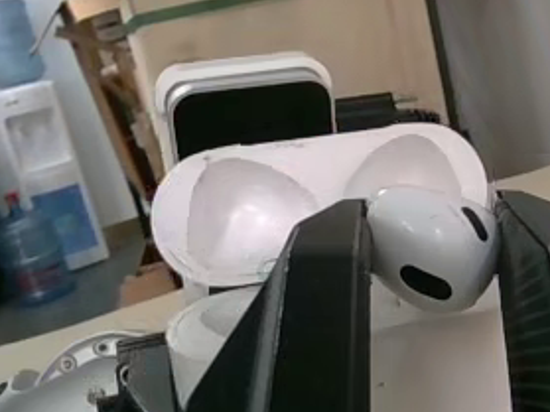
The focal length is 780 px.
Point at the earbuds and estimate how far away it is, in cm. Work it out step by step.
Position in the image: (428, 251)
Endpoints: (432, 190), (432, 312)
Size in the image = 312 − 190 = 122 px
Real size ≈ 1.5 cm
Depth = focal length × real size / size in the image = 780 × 1.5 / 122 = 9.6 cm
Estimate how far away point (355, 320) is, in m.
0.070
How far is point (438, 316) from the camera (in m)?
0.110
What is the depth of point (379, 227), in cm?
9.6
